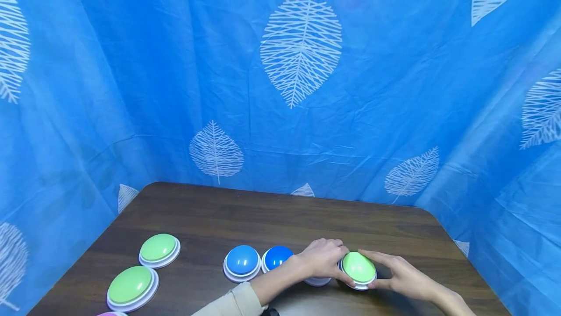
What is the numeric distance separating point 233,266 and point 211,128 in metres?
0.383

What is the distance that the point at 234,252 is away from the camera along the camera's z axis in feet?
1.604

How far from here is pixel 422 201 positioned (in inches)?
28.73

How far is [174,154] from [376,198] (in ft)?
2.267

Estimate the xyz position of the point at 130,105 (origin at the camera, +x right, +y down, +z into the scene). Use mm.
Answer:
(-377, -148, 522)

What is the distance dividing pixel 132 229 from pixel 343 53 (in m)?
0.697

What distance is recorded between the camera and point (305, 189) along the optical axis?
2.330ft

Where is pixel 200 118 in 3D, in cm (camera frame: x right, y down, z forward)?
(-20.4, -11.6, 54.0)

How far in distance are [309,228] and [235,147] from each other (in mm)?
334

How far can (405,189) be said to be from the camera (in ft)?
2.265

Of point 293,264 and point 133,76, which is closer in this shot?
point 293,264

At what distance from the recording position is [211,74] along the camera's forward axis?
18.17 inches

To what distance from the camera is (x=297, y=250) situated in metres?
0.529

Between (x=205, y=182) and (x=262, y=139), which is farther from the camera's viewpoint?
(x=205, y=182)

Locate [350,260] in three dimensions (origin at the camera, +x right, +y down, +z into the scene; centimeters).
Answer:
(17.0, 26.6, 48.4)

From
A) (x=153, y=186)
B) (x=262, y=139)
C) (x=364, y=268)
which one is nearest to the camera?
(x=364, y=268)

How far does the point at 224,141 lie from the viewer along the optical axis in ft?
1.915

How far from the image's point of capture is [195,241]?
532 millimetres

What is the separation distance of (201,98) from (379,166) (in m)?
0.553

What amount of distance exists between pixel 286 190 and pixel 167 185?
1.346 feet

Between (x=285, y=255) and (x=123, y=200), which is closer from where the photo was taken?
(x=285, y=255)

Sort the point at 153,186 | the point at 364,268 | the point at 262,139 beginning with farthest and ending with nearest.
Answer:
1. the point at 153,186
2. the point at 262,139
3. the point at 364,268

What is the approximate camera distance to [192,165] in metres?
0.655
